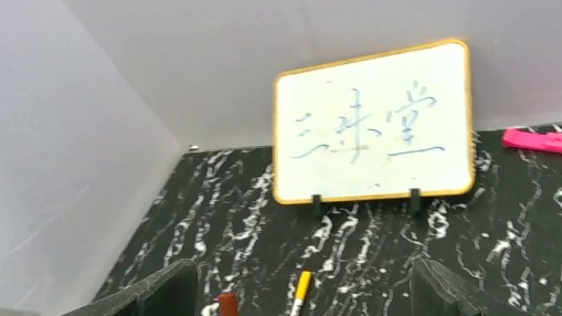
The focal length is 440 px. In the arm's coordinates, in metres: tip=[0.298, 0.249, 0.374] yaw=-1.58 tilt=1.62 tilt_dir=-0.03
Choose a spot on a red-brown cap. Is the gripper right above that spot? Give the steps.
Red-brown cap: pixel (228, 299)
Where the gripper would land: below the image
Gap right in the image ≈ -0.103 m
Gap up in the image ≈ 0.070 m
Image right, in the arm's axes = (cos(yaw), sin(yaw)) = (cos(-1.58), sin(-1.58)) = (-0.009, -1.000)
Image up, in the arm's axes = (-sin(yaw), cos(yaw)) = (1.000, -0.009)
Move = gap right · image right + gap up · image up = -0.103 · (-0.009, -1.000) + 0.070 · (1.000, -0.009) = (0.071, 0.102) m
Goal = tip + move = (0.298, 0.249) + (0.071, 0.102) = (0.369, 0.351) m
Distance to move = √(0.071² + 0.102²) = 0.124 m
Lined up (within 0.02 m)? 0.124 ≥ 0.02, so no
